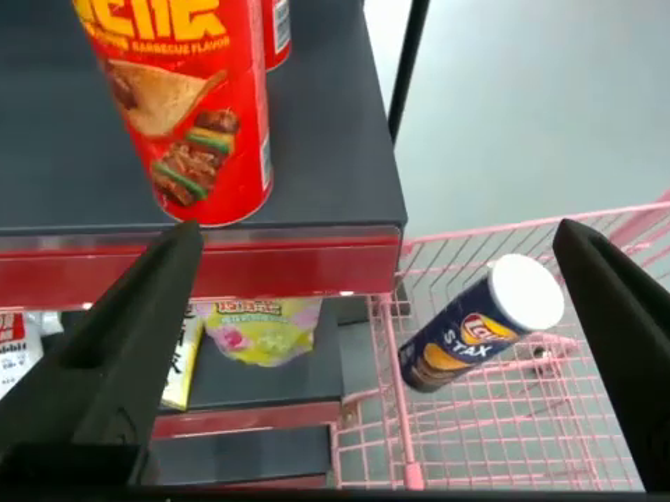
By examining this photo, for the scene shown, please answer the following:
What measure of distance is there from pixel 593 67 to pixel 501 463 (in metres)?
1.81

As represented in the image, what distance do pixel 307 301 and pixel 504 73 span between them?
1799 millimetres

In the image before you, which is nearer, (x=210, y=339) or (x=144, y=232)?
(x=144, y=232)

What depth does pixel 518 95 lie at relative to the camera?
188.2cm

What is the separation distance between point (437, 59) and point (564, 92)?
563 millimetres

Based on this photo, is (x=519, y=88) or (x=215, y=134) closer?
(x=215, y=134)

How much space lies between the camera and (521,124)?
1799 millimetres

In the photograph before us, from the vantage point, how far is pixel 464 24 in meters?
2.05

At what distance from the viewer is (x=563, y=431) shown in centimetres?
110.6

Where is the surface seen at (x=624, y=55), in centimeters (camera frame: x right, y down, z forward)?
(134.2, -91.0, 210.3)

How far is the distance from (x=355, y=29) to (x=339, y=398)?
17.89 inches

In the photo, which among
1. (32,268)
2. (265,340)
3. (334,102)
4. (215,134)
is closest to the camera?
(215,134)

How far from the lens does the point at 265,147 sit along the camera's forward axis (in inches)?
8.41

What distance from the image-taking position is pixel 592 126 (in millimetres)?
1853

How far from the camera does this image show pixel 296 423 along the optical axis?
24.65 inches

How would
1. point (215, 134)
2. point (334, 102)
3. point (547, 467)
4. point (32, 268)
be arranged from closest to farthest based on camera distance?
point (215, 134) → point (32, 268) → point (334, 102) → point (547, 467)

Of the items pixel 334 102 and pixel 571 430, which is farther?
pixel 571 430

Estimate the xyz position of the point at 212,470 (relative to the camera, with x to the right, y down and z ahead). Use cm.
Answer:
(-24.7, 44.5, 92.2)

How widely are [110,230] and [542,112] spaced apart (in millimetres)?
1955

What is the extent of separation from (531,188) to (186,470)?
1.42 m

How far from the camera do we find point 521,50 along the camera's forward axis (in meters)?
2.02

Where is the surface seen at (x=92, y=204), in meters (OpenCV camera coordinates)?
(-0.129, -0.025, 0.245)

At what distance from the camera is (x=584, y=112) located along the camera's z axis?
6.185 ft
